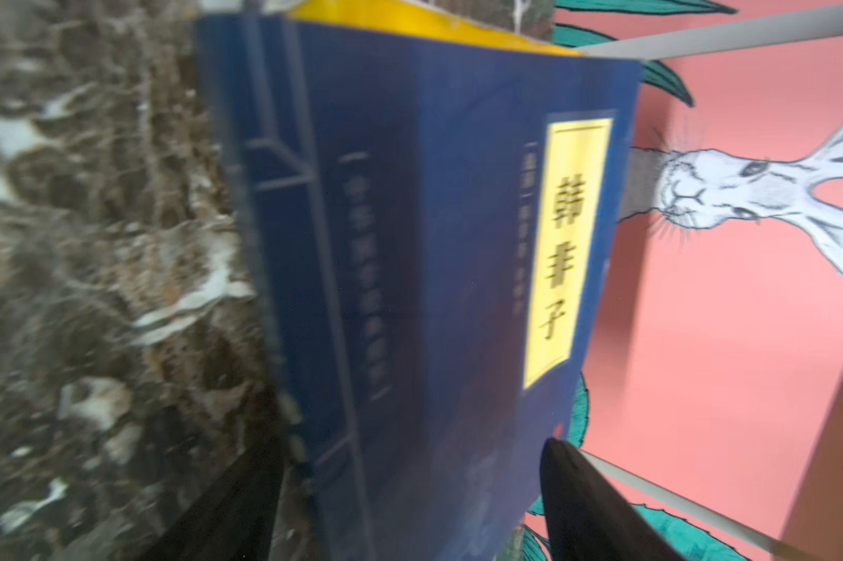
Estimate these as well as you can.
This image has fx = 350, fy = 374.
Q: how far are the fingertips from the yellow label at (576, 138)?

Something like 4.1 in.

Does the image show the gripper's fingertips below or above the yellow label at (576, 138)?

The gripper's fingertips appear below the yellow label at (576, 138) in the image.

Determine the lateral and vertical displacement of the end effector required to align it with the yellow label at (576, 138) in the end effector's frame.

It's 2.2 in to the right and 2.8 in up in the gripper's frame.

